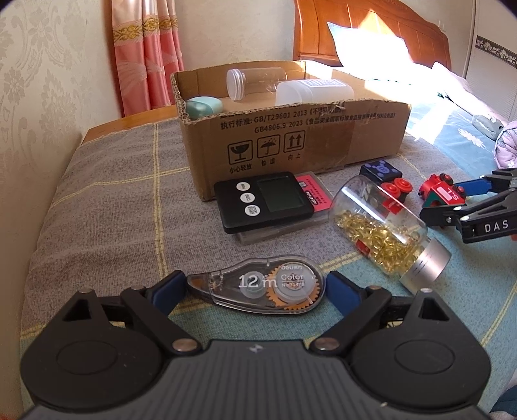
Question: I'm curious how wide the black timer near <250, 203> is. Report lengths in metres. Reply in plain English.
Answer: The width of the black timer near <250, 203> is 0.069 m.

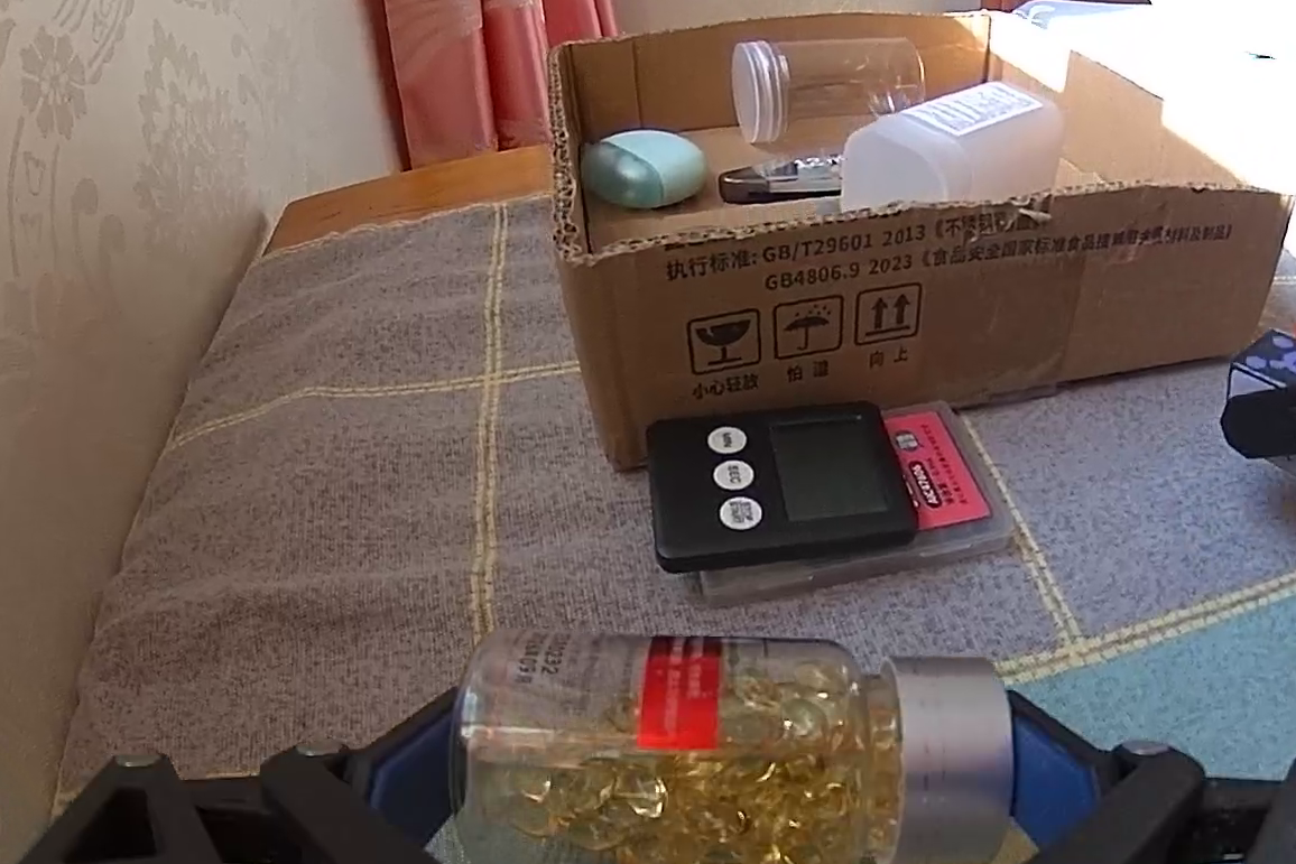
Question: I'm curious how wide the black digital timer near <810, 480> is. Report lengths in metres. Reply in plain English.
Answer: The width of the black digital timer near <810, 480> is 0.069 m.

